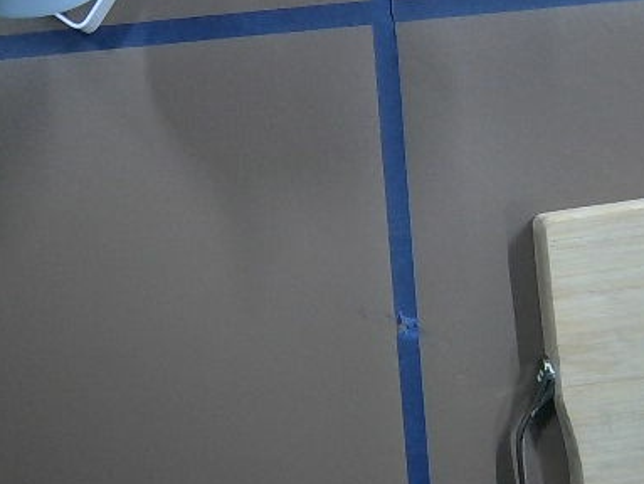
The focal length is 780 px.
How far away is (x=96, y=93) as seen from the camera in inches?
12.78

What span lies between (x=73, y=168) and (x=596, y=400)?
0.780 feet

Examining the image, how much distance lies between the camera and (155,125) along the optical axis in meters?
0.326

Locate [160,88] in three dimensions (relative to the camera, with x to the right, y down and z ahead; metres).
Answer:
(-0.067, -0.063, 0.325)

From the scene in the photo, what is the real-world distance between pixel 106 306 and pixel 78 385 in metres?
0.037

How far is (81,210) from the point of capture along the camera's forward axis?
0.328m

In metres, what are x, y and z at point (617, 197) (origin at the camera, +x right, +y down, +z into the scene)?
(0.124, -0.019, 0.330)

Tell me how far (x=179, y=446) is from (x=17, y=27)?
188 millimetres

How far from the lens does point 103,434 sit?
13.21 inches

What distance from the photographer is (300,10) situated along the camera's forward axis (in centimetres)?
32.4

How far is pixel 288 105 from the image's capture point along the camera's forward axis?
0.326 metres

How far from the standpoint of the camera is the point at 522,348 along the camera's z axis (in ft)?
1.101

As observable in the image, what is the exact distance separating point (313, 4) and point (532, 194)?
12.0 centimetres

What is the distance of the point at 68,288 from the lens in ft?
1.084

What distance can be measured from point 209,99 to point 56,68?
6.4 cm

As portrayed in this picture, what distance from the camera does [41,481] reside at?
33.7 cm

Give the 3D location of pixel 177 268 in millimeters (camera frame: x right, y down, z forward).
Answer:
(-61, 11, 331)

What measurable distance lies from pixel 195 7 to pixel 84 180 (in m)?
0.085
